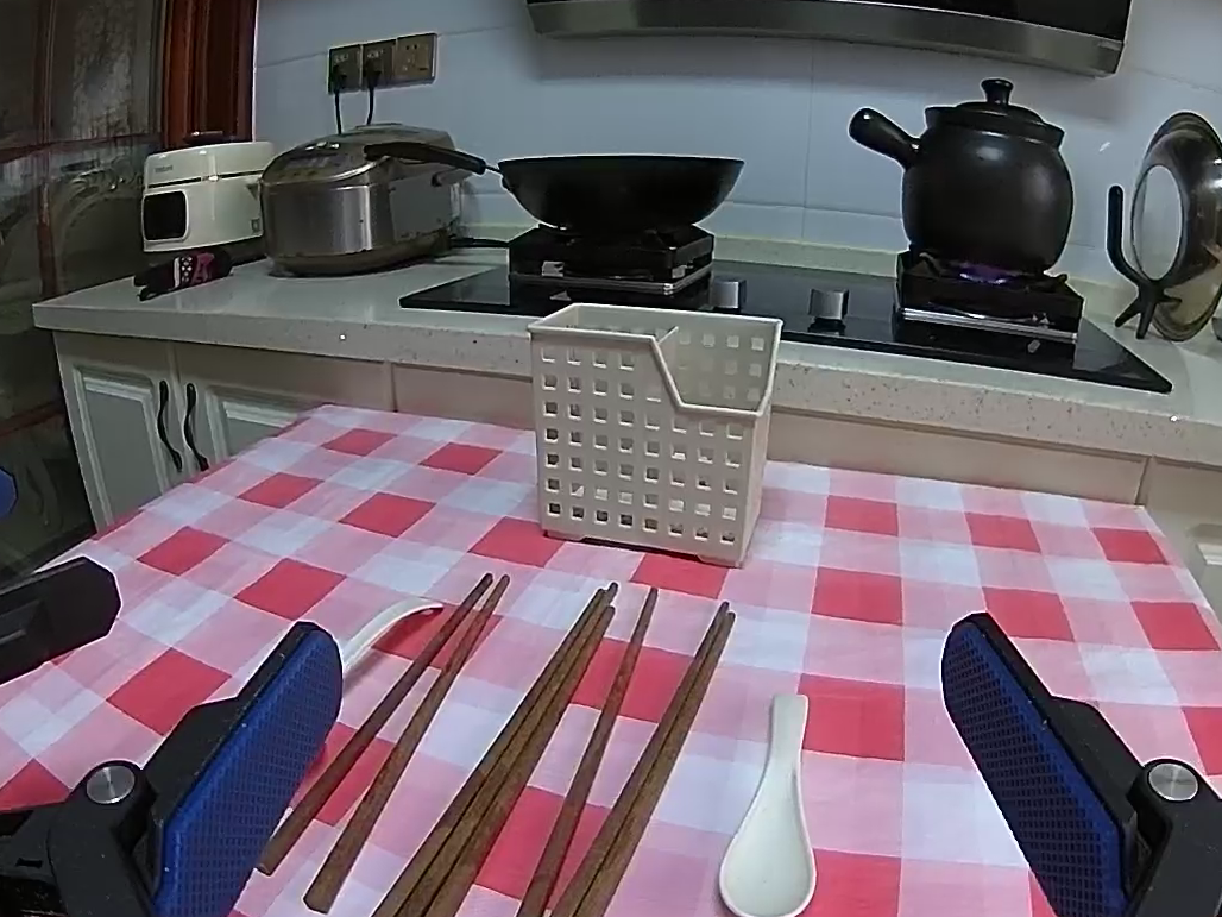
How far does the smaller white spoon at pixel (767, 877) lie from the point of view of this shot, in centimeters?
23.3 cm

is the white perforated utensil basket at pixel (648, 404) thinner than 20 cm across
yes

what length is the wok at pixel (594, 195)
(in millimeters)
260 mm

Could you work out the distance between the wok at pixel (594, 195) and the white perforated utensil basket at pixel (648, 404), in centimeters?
44.7 cm

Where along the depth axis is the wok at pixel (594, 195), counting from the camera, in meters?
0.809 m

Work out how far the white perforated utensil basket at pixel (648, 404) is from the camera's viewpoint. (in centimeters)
44.3 cm

